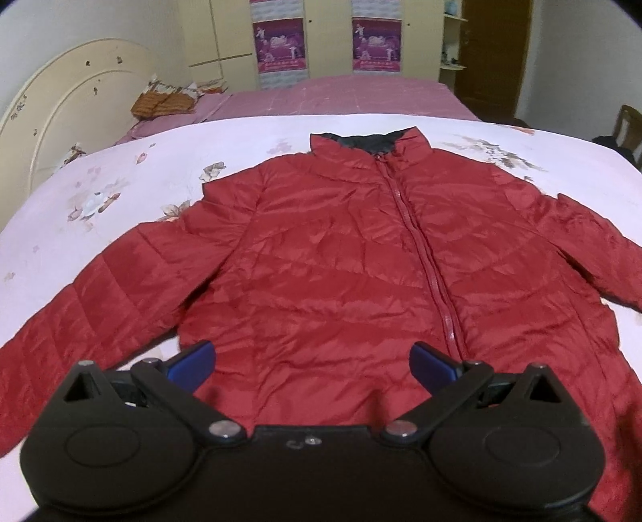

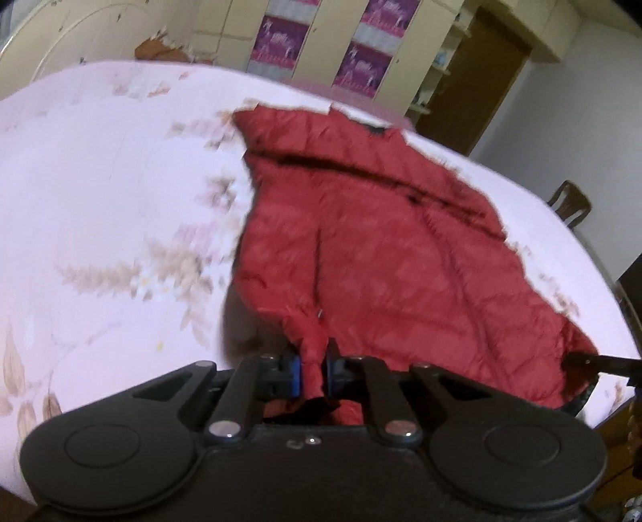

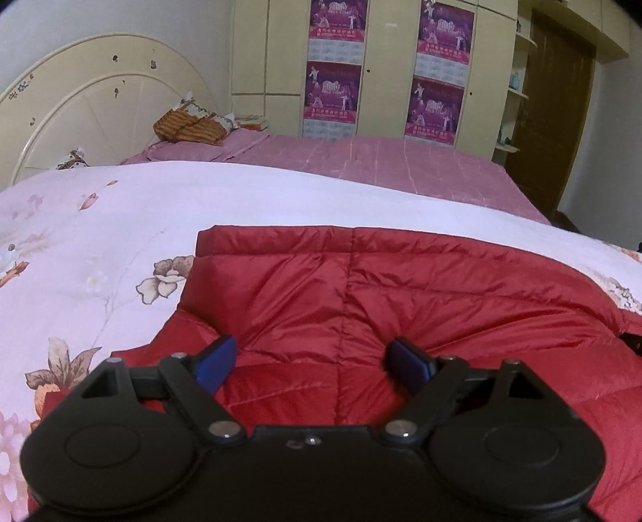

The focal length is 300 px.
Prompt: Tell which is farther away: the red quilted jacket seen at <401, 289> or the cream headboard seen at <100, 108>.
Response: cream headboard

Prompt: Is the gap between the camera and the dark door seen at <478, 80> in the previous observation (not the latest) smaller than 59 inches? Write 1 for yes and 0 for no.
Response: 0

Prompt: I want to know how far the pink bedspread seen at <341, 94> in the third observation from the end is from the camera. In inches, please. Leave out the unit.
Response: 53.6

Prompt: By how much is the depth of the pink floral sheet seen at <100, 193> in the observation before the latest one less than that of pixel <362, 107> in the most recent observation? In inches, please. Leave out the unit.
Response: 63.3

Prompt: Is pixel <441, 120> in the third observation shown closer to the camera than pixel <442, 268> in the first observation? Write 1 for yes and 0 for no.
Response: 0

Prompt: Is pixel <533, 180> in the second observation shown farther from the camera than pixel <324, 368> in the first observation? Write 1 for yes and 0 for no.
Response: 1

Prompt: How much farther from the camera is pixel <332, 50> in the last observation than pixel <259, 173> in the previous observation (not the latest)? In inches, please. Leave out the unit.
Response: 51.1

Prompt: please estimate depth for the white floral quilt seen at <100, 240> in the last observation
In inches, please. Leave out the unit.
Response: 9.0

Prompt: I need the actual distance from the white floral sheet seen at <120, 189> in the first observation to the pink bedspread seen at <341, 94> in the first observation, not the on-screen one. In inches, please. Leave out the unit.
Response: 51.9

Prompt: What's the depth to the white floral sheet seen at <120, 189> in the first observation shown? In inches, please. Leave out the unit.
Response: 16.0

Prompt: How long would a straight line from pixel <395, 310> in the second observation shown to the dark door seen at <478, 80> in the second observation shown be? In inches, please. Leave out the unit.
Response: 134.6

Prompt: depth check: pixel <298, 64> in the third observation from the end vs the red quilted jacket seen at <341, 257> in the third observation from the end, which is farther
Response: pixel <298, 64> in the third observation from the end

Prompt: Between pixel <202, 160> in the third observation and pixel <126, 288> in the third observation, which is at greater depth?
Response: pixel <202, 160> in the third observation

